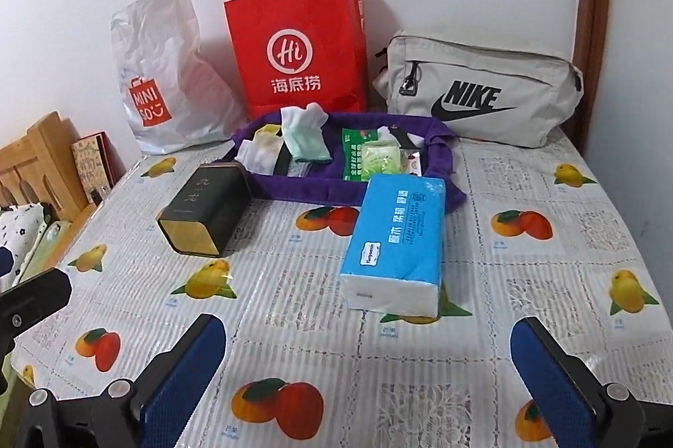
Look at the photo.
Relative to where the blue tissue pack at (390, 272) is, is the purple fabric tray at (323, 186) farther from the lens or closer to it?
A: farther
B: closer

A: farther

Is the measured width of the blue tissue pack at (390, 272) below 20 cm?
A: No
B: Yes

B: Yes

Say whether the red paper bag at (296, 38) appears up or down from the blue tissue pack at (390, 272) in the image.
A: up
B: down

A: up

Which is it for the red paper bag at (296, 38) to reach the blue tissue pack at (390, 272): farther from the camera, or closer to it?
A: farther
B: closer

B: closer

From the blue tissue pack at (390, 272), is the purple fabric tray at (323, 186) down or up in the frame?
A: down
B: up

B: up

